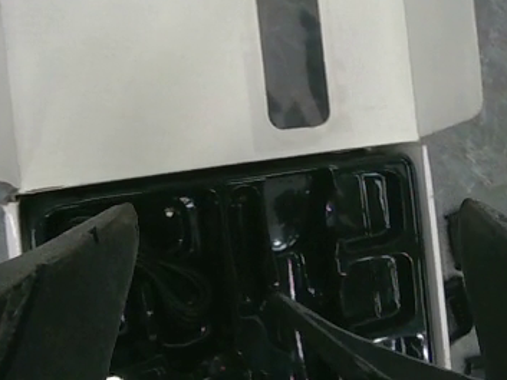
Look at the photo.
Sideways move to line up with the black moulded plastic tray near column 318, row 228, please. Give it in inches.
0.5 in to the right
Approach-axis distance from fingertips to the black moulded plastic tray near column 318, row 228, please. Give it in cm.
12.2 cm
